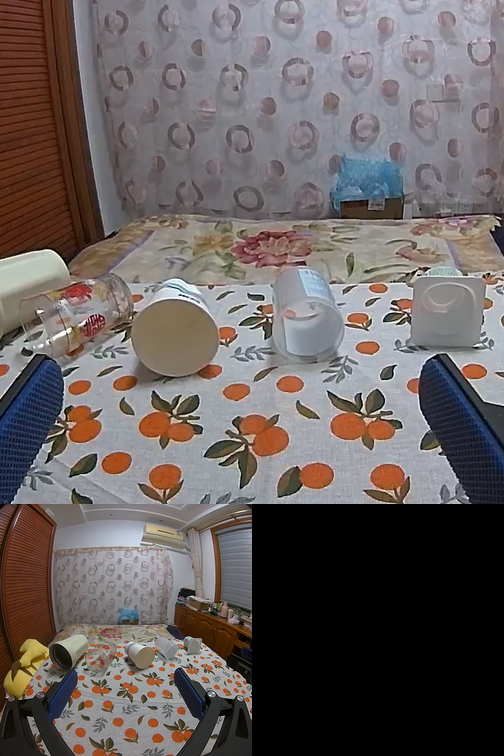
What's the z-distance of the white paper cup at pixel 175,330 from the camera?

It's roughly 346 millimetres from the lens.

What's the z-distance of the white square-based cup at pixel 446,309 from the camera?

It's roughly 345 millimetres from the lens.

What's the z-distance of the spot at pixel 276,20 from the camera?

It's roughly 2000 millimetres from the lens.

What's the z-distance of the spot at pixel 140,483 from the camera?

It's roughly 245 millimetres from the lens.

